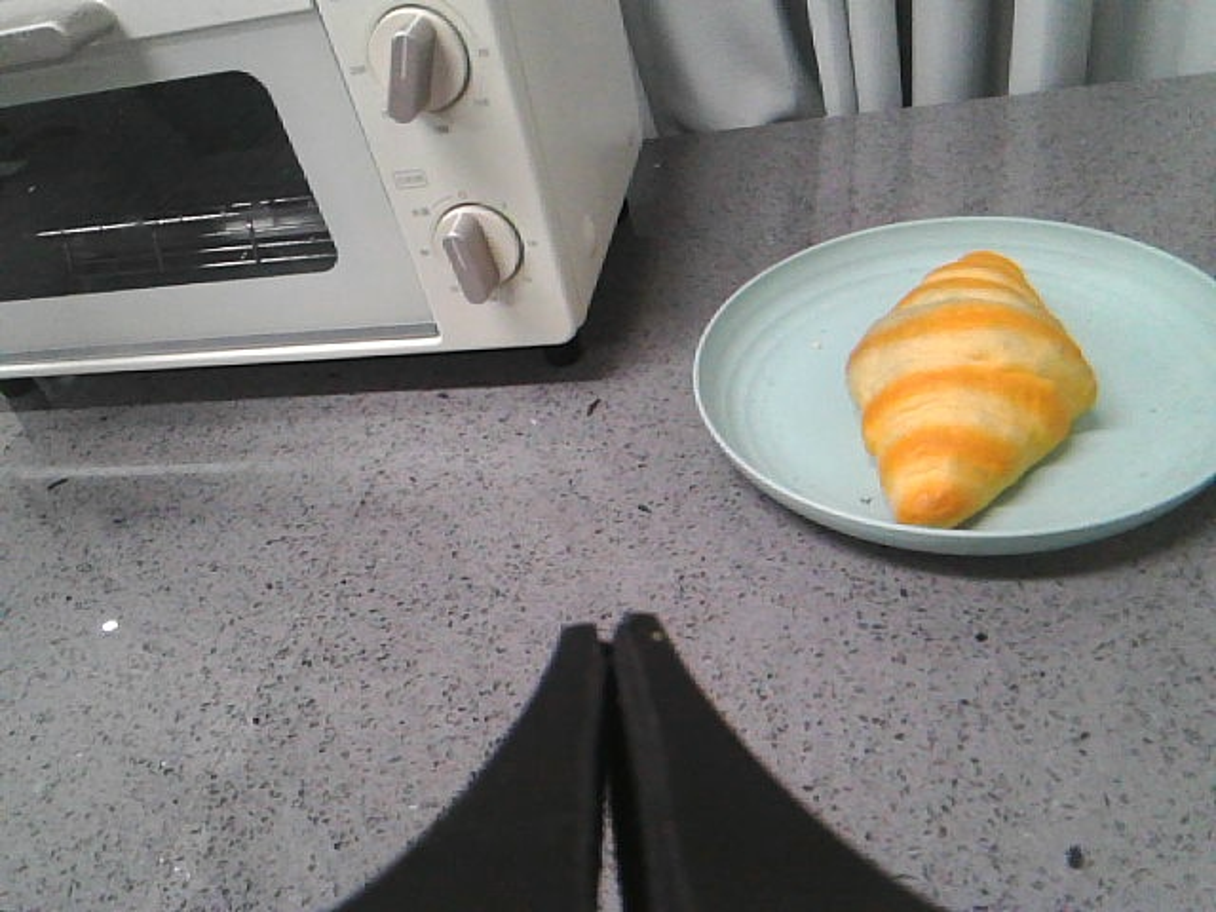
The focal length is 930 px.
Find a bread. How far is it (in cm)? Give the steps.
Position in the image: (969, 380)
Edge pixels: (876, 459), (1050, 311)
Span in pixels = √((1050 - 876)² + (459 - 311)²) = 228 px
Physical span ≈ 7.8 cm
Depth = focal length · physical span / span in pixels = 930 · 7.8 / 228 = 31.8 cm
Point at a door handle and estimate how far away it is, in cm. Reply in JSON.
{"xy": [40, 33], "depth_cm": 34.1}
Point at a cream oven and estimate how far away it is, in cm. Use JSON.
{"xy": [314, 124], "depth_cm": 37.1}
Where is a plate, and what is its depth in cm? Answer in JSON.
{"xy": [774, 403], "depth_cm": 38.4}
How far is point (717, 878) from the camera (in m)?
0.06
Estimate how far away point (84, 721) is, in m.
0.33
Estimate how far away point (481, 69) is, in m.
0.34
